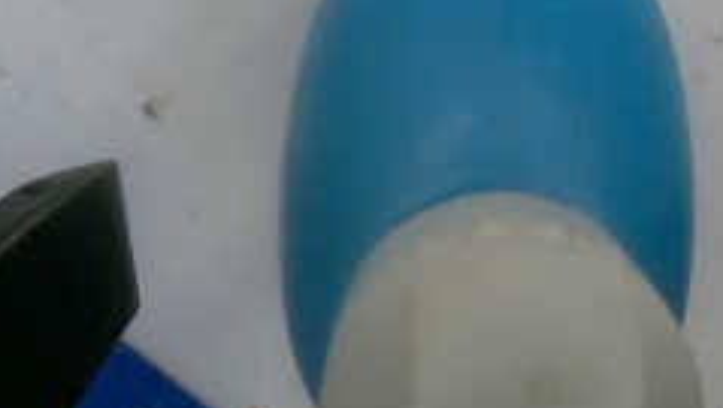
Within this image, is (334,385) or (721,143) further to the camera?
(721,143)

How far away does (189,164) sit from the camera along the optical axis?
251 millimetres

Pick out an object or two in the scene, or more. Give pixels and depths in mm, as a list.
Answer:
- white cap (512, 382): 52 mm

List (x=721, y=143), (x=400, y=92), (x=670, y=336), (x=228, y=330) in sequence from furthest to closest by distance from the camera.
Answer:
(x=228, y=330), (x=721, y=143), (x=400, y=92), (x=670, y=336)

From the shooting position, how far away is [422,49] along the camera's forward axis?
70 millimetres

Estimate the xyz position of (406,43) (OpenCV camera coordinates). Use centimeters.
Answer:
(0.5, -1.8, 7.1)

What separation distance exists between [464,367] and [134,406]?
0.233m

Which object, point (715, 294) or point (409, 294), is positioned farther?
point (715, 294)

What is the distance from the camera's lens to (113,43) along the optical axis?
0.784 feet

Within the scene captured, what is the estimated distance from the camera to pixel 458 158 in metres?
0.064

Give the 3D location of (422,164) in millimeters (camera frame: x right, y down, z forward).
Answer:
(6, -4, 65)

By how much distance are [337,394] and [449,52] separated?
37 mm

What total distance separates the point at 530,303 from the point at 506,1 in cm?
3.4

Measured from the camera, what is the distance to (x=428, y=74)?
0.069m

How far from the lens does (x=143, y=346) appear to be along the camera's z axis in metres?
0.277

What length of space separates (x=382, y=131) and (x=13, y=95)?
8.92 inches

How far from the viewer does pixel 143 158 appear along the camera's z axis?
0.825 feet

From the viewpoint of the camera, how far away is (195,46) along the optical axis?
237 mm
